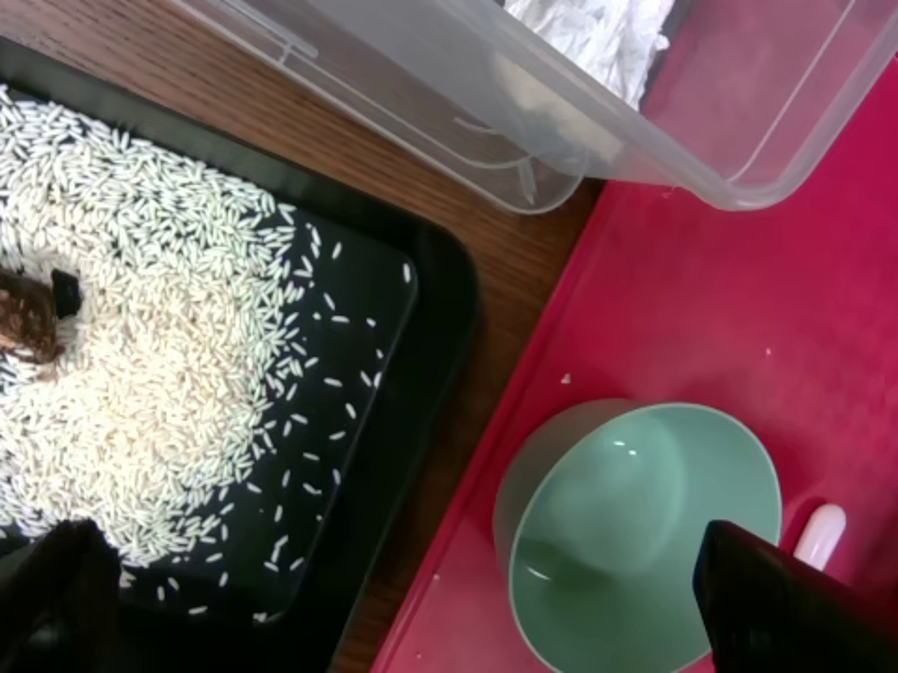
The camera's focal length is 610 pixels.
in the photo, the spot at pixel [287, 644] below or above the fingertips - below
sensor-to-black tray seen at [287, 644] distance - 0.244m
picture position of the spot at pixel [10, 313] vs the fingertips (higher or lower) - higher
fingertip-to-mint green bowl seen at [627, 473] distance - 0.209m
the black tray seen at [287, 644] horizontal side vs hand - left
